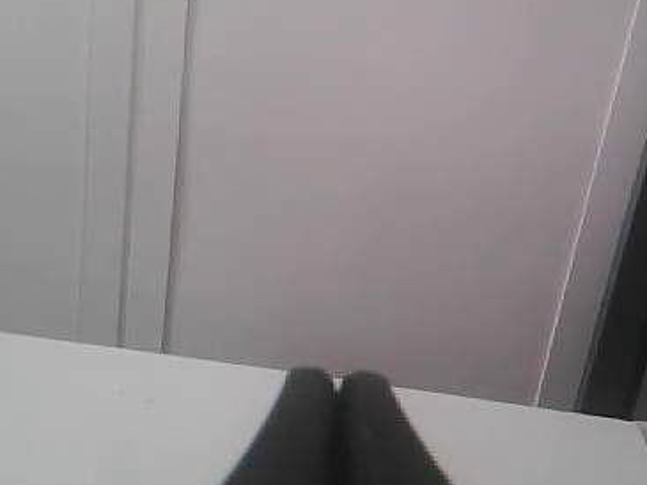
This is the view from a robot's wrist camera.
Give me the range from the camera to the surface at (38, 96).
A: 1137 mm B: 719 mm
A
From the camera, how far is the surface at (289, 344)?
A: 1250 mm B: 722 mm
A
Work out how far the surface at (390, 300) is from the camera's viewpoint.
A: 1213 mm B: 670 mm
A
Please report the distance between the lens and the surface at (360, 347).
A: 882 mm B: 443 mm C: 625 mm D: 1244 mm
D
distance camera the surface at (96, 123)
A: 678 mm B: 1146 mm
B
Please estimate how far the surface at (38, 96) lies from the surface at (360, 347).
A: 261 mm B: 179 mm C: 553 mm D: 380 mm
C
Report the depth value at the surface at (323, 200).
A: 1167 mm B: 426 mm C: 705 mm D: 1931 mm
A
The surface at (628, 307) closer than 610 mm to the lens?
A: Yes B: No
B
